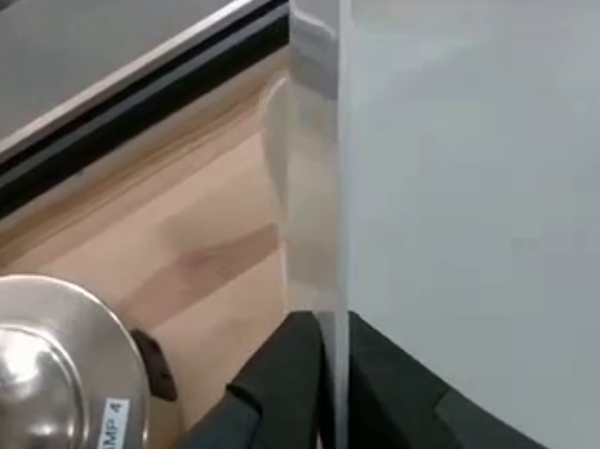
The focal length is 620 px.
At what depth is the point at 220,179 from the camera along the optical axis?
0.298 meters

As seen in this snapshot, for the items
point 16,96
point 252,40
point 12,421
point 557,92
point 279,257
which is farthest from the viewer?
point 16,96

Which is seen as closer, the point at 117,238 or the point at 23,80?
the point at 117,238

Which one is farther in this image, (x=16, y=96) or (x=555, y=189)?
(x=16, y=96)

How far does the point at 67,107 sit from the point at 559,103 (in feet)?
0.783

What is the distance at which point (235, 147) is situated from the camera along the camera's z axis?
11.98 inches

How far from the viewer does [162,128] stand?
0.308 meters

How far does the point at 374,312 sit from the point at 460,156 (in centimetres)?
4.6

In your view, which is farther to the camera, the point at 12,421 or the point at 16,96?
the point at 16,96

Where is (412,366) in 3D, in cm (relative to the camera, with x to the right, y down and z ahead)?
(1.5, 1.9, 8.2)

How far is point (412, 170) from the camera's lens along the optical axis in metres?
0.161

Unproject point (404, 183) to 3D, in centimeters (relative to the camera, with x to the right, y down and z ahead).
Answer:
(2.7, -1.0, 16.1)

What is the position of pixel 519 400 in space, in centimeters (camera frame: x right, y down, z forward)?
(5.7, 4.6, 16.1)

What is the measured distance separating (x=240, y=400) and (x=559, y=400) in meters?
0.121

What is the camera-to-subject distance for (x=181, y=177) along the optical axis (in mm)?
301

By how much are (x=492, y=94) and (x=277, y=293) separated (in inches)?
5.53

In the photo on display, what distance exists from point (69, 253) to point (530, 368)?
215 millimetres

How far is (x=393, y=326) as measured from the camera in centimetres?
16.3

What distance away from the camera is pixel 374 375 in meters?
0.079

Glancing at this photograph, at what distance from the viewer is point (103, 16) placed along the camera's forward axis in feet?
4.956

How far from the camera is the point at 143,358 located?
0.239 metres

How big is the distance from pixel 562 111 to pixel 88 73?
56.51 inches

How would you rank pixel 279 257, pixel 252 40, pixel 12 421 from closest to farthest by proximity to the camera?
pixel 12 421, pixel 279 257, pixel 252 40
